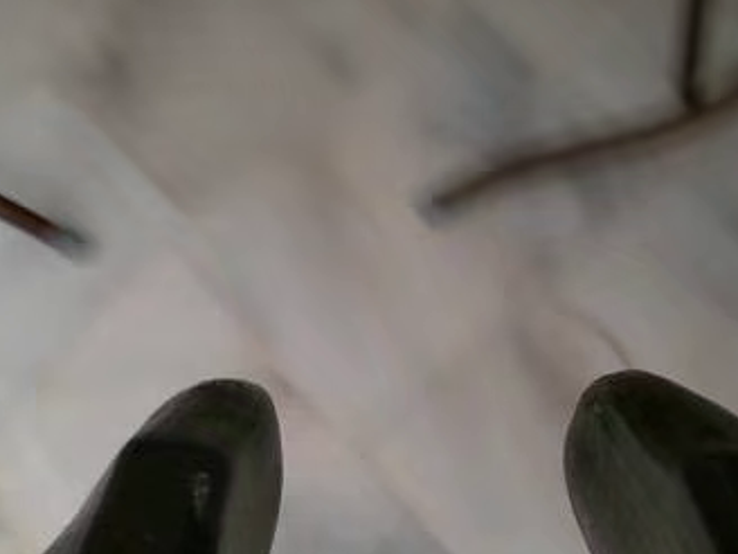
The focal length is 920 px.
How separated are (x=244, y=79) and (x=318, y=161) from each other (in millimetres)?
124

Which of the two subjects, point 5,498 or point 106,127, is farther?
point 106,127

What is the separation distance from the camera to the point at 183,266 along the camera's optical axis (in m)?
0.85

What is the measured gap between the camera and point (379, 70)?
902 millimetres

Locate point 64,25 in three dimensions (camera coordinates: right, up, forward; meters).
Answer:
(-0.324, 0.265, 0.992)

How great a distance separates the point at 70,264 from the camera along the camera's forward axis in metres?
0.87

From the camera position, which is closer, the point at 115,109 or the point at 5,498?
the point at 5,498

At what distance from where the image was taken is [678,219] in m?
0.83

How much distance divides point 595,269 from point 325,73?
0.32 m

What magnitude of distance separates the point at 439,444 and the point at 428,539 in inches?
3.18

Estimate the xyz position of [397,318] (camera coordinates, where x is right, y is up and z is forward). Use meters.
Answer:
(0.025, -0.037, 0.807)

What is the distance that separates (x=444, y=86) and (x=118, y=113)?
1.071 ft

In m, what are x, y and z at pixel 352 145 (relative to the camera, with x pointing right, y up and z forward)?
(-0.016, 0.123, 0.875)

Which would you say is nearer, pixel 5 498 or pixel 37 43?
pixel 5 498

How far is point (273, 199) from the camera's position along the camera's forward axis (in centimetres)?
86.6

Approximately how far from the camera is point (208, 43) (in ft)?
3.11

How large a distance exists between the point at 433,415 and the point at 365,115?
0.987ft

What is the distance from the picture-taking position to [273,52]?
931 millimetres

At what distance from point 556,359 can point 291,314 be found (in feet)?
0.78

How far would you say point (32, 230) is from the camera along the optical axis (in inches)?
33.00

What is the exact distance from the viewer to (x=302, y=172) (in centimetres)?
87.2
